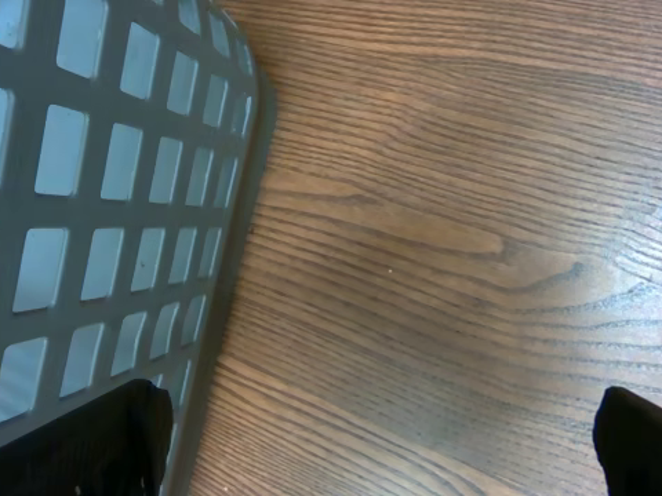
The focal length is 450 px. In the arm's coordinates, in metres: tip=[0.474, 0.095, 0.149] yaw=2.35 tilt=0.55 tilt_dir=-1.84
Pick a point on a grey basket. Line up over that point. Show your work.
Grey basket: pixel (105, 95)
Where the gripper would land: (458, 317)
Offset right in the picture ≈ -0.094 m
Offset up in the picture ≈ 0.081 m
Picture right, in the arm's axes = (cos(yaw), sin(yaw)) = (cos(2.35), sin(2.35)) = (-0.703, 0.711)
Picture up, in the arm's axes = (-sin(yaw), cos(yaw)) = (-0.711, -0.703)
Move = offset right * picture right + offset up * picture up = -0.094 * (-0.703, 0.711) + 0.081 * (-0.711, -0.703) = (0.008, -0.124) m
New position = tip + move = (0.474, 0.095) + (0.008, -0.124) = (0.482, -0.029) m
Distance to move = sqrt(0.008^2 + (-0.124)^2) = 0.124 m
Lined up to begin with (within 0.02 m)? 0.124 >= 0.02, so no
